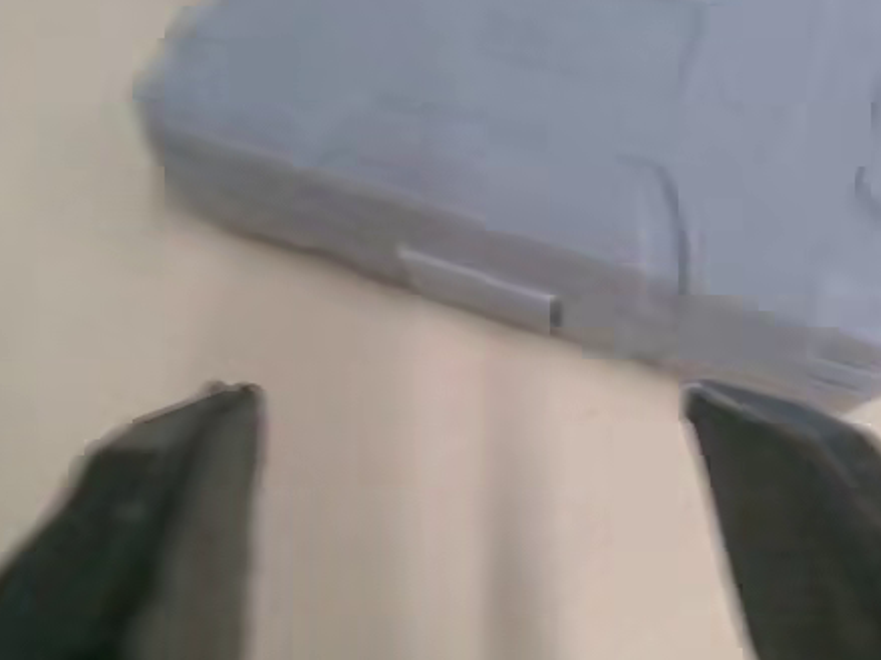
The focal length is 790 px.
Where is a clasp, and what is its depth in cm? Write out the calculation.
Position in the image: (480, 289)
Edge pixels: (403, 267), (554, 316)
Size in the image = sqrt((554 - 403)^2 + (316 - 267)^2) = 159 px
Physical size: about 3.8 cm
Distance = focal length * physical size / size in the image = 790 * 3.8 / 159 = 18.9 cm
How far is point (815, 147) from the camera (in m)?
0.16
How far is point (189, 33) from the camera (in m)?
0.20
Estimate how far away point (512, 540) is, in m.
0.17
